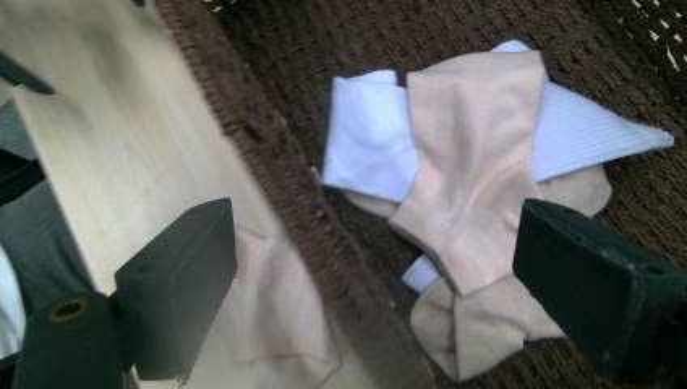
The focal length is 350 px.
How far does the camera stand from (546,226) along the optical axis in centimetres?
8.3

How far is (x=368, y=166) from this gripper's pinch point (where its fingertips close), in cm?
12.3

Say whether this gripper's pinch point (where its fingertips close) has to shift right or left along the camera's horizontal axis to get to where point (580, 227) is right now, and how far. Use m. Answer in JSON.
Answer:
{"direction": "right", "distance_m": 0.044}

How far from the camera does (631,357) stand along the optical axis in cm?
6.3

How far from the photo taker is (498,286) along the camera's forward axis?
0.208m

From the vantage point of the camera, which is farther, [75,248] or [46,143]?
[75,248]

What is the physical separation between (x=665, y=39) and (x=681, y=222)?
12.2cm

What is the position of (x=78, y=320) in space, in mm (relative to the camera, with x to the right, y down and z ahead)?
(-43, 20, 57)

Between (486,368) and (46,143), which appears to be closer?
(486,368)

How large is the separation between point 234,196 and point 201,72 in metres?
0.124

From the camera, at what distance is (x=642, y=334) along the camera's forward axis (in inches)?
2.42

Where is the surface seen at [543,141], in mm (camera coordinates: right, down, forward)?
(121, -31, 211)

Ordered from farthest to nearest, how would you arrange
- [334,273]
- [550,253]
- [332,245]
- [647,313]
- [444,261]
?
1. [444,261]
2. [332,245]
3. [334,273]
4. [550,253]
5. [647,313]

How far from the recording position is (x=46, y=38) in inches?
12.19

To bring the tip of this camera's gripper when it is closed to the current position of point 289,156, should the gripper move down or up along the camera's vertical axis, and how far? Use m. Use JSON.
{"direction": "up", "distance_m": 0.028}

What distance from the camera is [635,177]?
9.14 inches

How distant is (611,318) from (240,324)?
23.5cm

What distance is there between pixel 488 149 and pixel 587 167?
0.057 m

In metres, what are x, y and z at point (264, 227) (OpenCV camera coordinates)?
(-0.058, 0.025, 0.260)

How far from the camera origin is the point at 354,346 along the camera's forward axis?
0.242m

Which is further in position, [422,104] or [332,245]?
[422,104]

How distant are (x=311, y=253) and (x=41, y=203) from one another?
1.197 ft

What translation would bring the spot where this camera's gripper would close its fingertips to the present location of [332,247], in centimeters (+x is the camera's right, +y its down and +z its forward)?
(-1.4, 2.1, 7.4)

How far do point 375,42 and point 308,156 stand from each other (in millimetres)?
100

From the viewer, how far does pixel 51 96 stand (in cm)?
30.0

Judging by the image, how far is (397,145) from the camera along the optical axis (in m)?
0.232

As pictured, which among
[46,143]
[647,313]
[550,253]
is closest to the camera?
[647,313]
